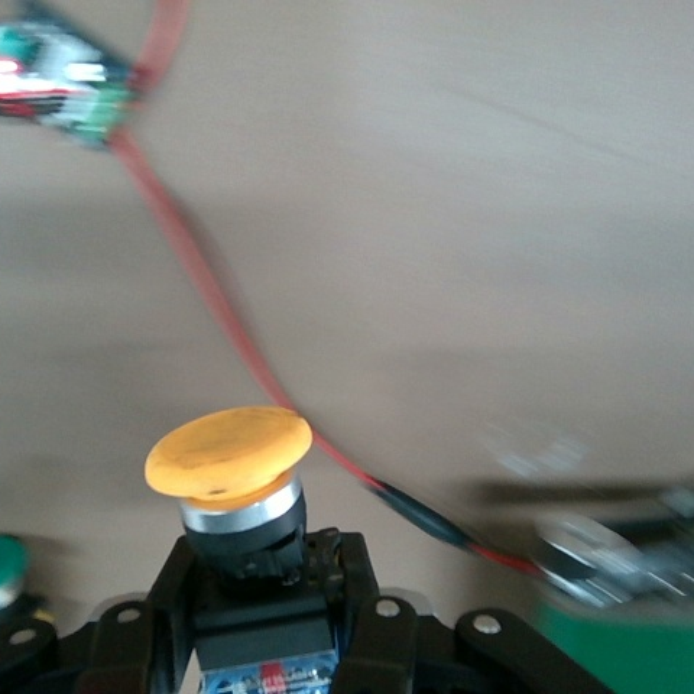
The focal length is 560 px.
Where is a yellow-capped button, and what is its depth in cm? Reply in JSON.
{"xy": [230, 454], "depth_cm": 12.5}
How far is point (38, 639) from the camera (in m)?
0.106
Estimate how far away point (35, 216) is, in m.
0.229
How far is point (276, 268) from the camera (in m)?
0.237
